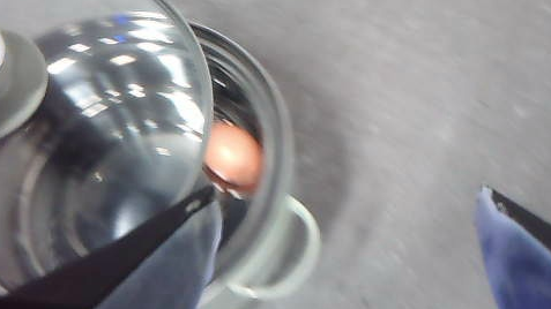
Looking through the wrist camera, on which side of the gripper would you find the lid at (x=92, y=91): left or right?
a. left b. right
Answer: a
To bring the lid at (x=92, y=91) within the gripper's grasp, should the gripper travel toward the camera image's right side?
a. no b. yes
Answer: a
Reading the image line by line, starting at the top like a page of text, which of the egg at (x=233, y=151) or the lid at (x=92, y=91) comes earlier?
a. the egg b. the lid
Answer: b
